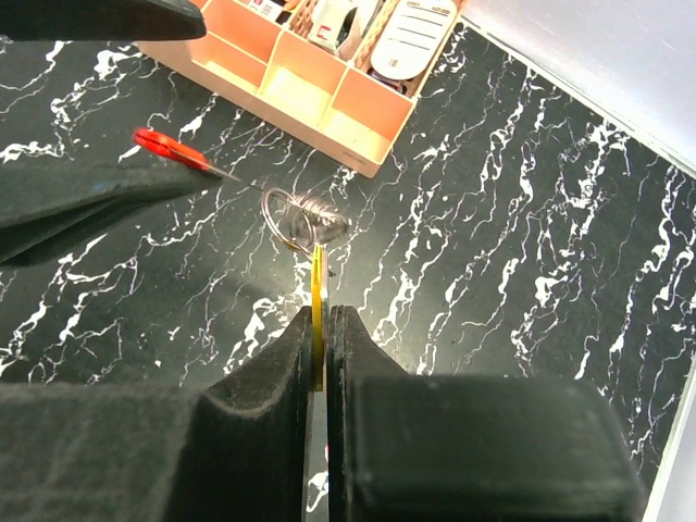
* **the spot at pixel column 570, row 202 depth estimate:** 59 cm.
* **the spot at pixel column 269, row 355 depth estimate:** 10 cm.
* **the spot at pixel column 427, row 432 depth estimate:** 3 cm.
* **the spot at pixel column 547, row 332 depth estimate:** 54 cm.
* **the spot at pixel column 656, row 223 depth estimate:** 61 cm.
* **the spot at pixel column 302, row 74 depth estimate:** 51 cm.
